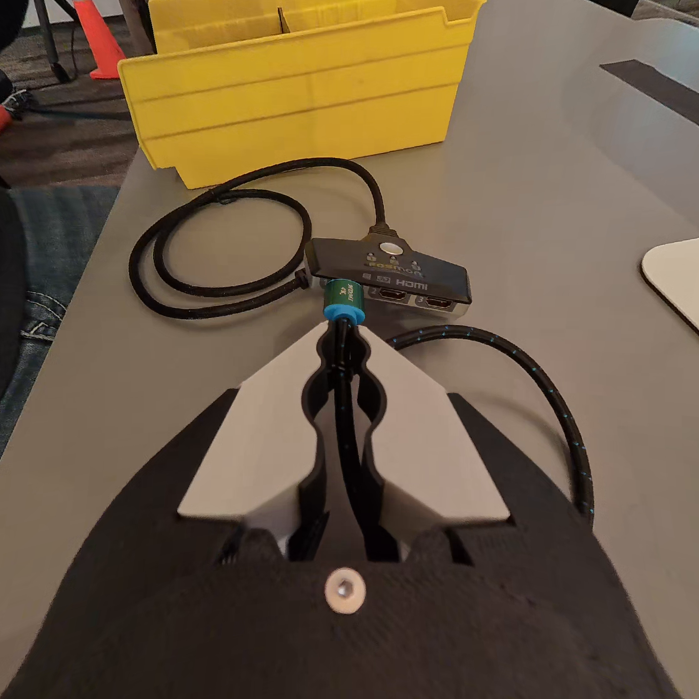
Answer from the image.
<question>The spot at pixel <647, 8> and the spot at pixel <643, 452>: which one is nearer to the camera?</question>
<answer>The spot at pixel <643, 452>.</answer>
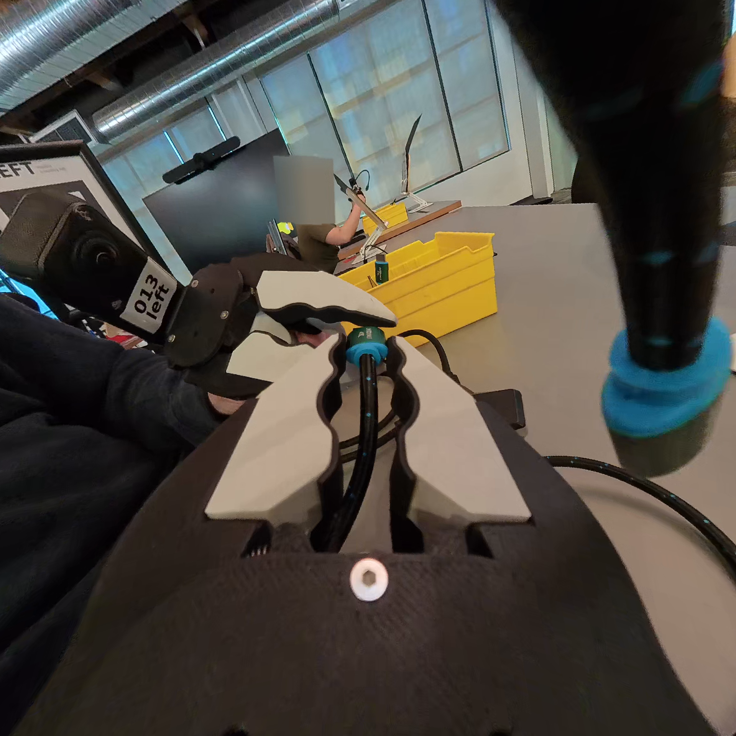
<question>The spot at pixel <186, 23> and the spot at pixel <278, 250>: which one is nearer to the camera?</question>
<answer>The spot at pixel <278, 250>.</answer>
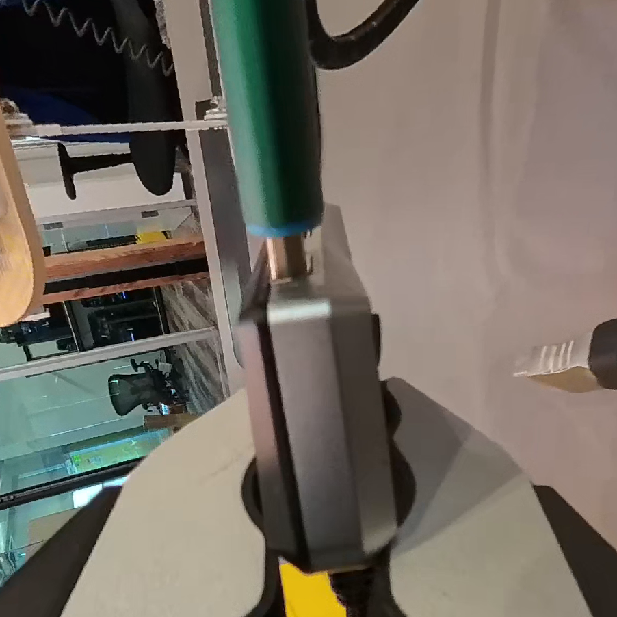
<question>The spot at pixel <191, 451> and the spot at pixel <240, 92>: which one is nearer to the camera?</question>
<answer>The spot at pixel <240, 92>.</answer>
